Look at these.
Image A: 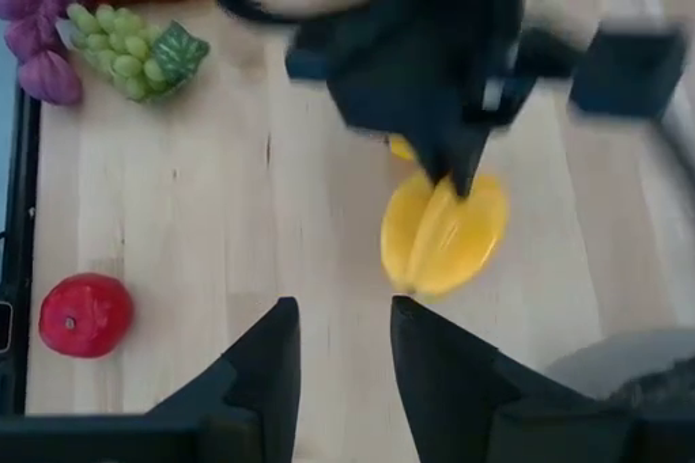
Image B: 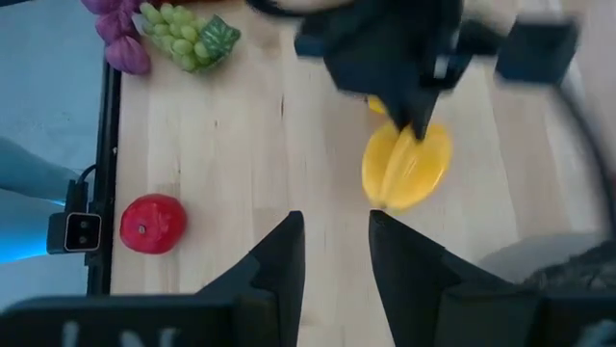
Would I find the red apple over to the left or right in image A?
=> left
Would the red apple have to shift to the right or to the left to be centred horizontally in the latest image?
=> right
